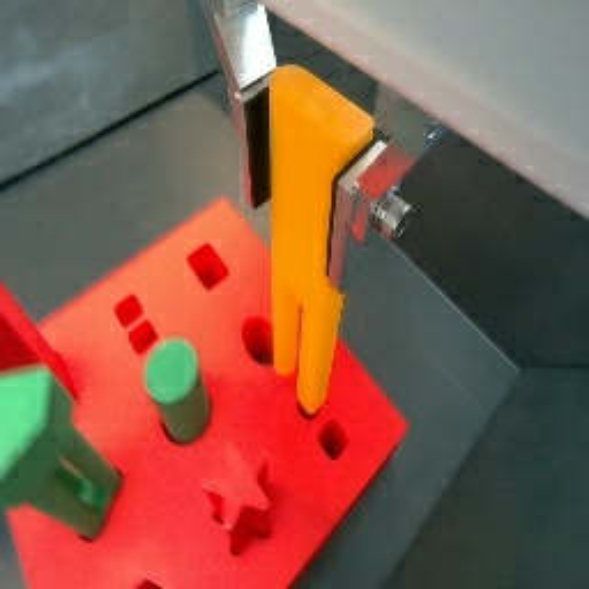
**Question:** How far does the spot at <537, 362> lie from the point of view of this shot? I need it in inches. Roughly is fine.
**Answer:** Looks like 13 in.

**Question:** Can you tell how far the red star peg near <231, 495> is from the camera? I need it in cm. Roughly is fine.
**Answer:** Depth: 18 cm.

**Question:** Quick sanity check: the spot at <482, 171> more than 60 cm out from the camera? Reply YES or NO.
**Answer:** NO

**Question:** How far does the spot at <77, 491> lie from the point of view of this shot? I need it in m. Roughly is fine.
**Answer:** 0.22 m or so.

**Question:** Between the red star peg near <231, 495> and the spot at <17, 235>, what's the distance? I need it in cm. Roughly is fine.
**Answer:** My estimate is 36 cm.

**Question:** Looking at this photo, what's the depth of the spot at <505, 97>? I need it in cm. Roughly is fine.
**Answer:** Depth: 6 cm.

